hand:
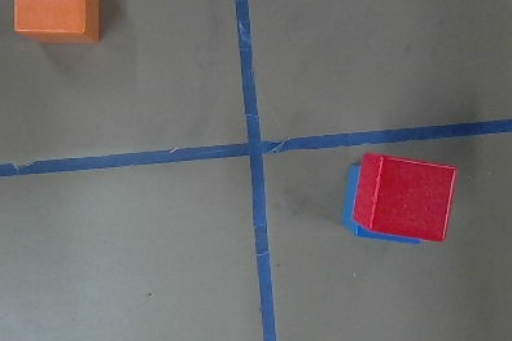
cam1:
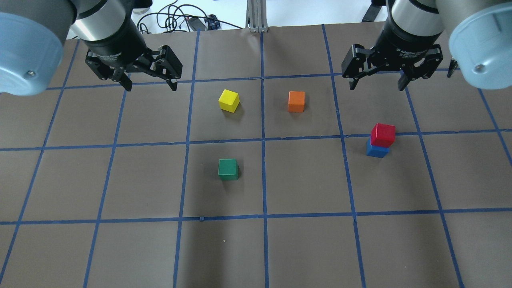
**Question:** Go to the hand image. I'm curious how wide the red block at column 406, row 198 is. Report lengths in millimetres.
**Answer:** 60mm.

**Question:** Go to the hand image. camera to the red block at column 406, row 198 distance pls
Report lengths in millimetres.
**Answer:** 381mm.

